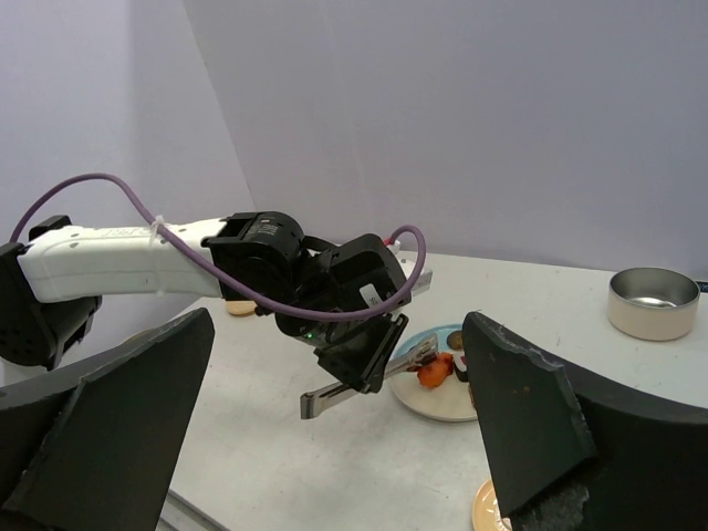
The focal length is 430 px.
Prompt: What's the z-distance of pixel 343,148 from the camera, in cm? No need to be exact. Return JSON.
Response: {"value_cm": 102}

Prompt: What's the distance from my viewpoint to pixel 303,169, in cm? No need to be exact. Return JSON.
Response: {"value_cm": 112}

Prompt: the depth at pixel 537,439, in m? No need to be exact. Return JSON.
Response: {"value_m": 0.09}

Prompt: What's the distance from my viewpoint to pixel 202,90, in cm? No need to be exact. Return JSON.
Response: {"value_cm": 109}

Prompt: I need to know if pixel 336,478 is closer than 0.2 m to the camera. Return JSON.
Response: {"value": false}

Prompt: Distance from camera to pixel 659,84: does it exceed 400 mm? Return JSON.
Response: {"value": true}

